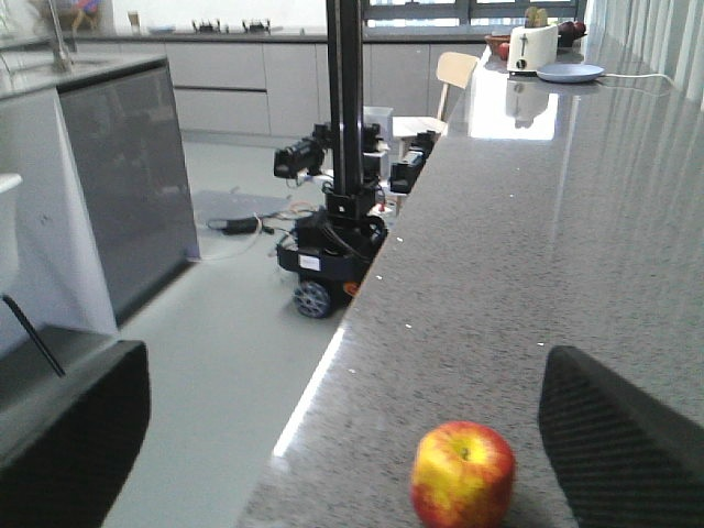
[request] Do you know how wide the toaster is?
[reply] 7.0 inches.
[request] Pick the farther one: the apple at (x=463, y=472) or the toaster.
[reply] The toaster.
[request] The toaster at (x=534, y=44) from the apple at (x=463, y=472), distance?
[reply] 77.9 inches.
